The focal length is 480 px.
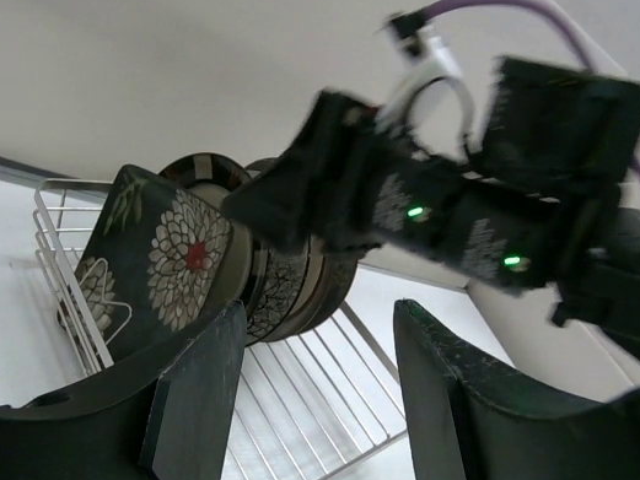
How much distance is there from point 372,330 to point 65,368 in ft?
1.505

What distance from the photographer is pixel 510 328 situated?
101.5cm

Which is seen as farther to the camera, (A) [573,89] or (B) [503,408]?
(A) [573,89]

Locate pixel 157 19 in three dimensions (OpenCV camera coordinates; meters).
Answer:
(-0.199, -0.272, 0.604)

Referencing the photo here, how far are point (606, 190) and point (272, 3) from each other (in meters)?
0.531

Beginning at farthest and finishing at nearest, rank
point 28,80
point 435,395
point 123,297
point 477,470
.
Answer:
point 28,80, point 123,297, point 435,395, point 477,470

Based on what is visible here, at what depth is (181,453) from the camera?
0.090 meters

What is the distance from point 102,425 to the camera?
2.43 inches

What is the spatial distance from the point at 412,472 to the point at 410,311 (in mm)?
552

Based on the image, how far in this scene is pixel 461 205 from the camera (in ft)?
0.844

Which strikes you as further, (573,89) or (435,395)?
(573,89)

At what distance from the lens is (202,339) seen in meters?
0.107

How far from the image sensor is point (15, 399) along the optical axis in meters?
0.426

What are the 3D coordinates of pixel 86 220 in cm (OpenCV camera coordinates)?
(-31.0, -2.6, 64.7)

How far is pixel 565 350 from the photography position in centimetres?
90.2

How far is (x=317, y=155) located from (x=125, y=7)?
454mm

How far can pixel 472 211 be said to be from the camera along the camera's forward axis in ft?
0.836

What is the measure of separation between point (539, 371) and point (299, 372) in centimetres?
56.5

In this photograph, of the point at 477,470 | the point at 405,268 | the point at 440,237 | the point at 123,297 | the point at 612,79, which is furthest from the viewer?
the point at 405,268

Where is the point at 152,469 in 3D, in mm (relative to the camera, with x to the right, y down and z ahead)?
(-27, 37, 76)

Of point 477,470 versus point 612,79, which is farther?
point 612,79

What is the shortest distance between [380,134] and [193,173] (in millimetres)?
305

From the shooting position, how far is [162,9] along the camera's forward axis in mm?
599
